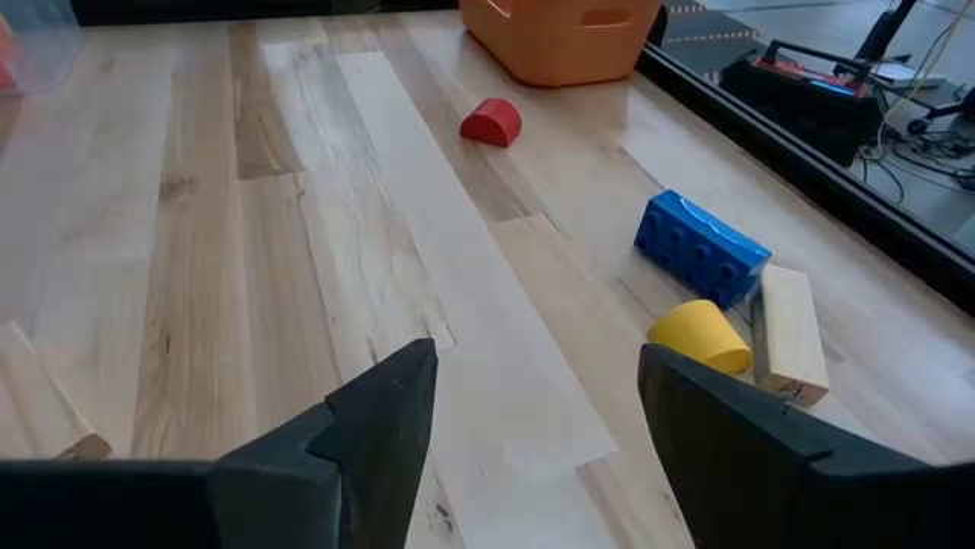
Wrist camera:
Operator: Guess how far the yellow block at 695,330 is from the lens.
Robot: About 22 centimetres from the camera.
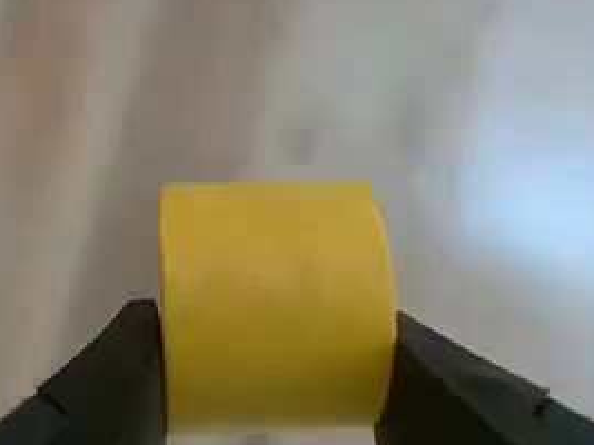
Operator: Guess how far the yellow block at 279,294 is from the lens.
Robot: About 9 centimetres from the camera.
